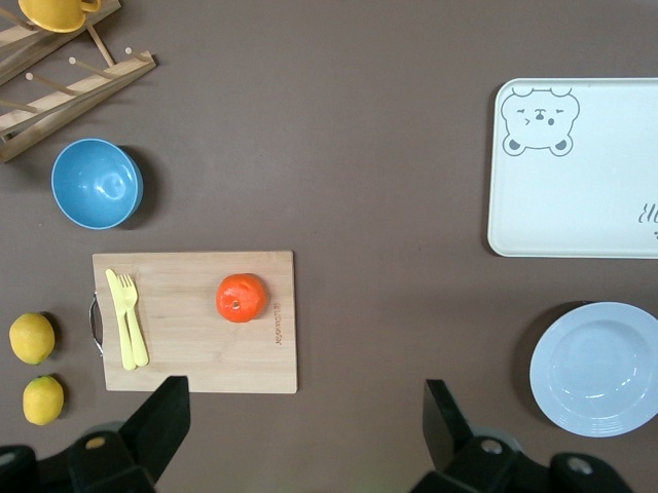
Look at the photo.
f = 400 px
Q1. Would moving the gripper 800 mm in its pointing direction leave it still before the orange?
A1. nope

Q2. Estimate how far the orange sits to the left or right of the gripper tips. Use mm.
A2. left 125 mm

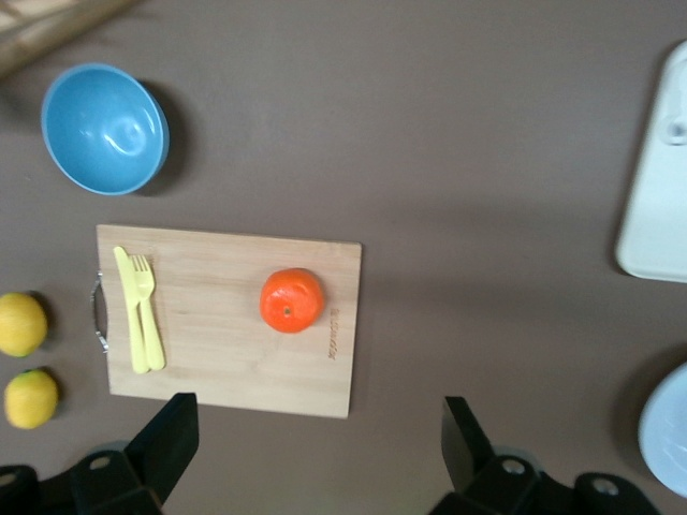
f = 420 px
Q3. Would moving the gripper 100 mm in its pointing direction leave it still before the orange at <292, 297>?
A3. yep

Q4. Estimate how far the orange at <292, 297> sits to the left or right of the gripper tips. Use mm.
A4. left 51 mm

